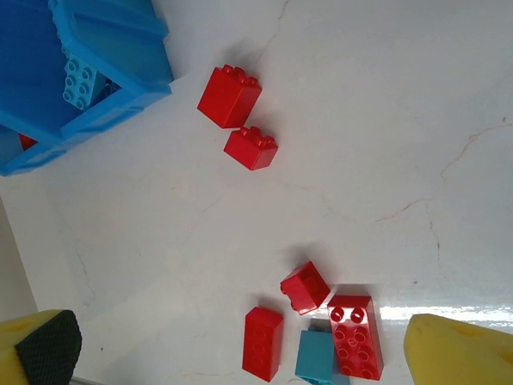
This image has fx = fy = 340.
With the photo rotated by one half turn, is the small teal-blue plastic lego brick at (85, 82) to the right or left of the long red plastic brick at (263, 335)?
right

To stop the small teal-blue plastic lego brick at (85, 82) from being pushed sideways into the long red plastic brick at (263, 335), which side of the small teal-blue plastic lego brick at (85, 82) should a stopper go on, left or right, as the camera sees it?
right

Reading the photo as a north-up map, which of the small teal-blue plastic lego brick at (85, 82) or the long red plastic brick at (263, 335) would you reach first when walking in from its southern edge?
the long red plastic brick

In OpenGL-style texture coordinates with v = 0 at the bottom of the image, which has the smaller v, the long red plastic brick at (263, 335) or the small teal-blue plastic lego brick at (85, 82)?
the long red plastic brick

